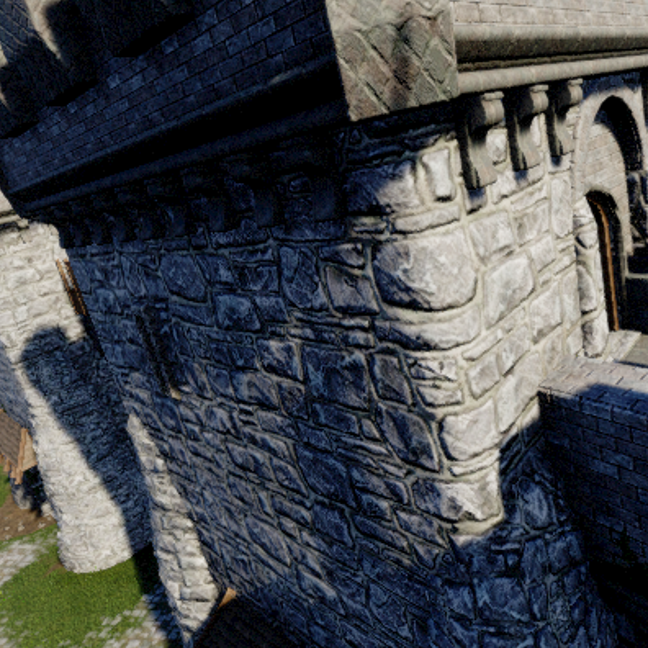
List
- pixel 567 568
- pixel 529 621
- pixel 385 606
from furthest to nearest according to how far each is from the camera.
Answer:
pixel 385 606, pixel 567 568, pixel 529 621

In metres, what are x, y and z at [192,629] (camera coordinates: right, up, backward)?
(-3.09, -7.29, -13.50)

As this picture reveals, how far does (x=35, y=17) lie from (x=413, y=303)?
5621mm

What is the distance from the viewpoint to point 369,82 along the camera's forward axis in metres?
3.86

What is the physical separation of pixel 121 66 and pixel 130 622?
1931 cm

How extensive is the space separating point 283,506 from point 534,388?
4.61 meters

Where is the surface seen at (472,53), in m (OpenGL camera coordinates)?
(1.24, 2.27, -4.15)

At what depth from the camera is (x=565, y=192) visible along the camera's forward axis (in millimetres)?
6525

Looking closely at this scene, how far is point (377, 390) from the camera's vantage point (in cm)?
593

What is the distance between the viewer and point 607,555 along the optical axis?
6.29 meters

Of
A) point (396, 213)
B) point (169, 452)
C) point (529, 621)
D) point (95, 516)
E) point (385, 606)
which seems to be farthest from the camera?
point (95, 516)

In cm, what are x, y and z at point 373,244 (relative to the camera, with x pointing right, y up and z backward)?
(50, 79, -510)

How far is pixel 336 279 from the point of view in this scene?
5.71 m

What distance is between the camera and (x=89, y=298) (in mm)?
11780

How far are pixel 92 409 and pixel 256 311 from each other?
17.6 meters

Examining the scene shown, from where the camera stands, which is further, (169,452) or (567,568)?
(169,452)

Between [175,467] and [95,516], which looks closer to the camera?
[175,467]

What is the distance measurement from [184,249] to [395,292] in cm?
400

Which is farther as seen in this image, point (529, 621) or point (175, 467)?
point (175, 467)

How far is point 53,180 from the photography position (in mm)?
9222

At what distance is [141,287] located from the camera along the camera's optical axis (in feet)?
31.3

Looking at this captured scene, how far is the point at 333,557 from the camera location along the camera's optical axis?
8225 millimetres

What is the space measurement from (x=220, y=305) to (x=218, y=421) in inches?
99.2
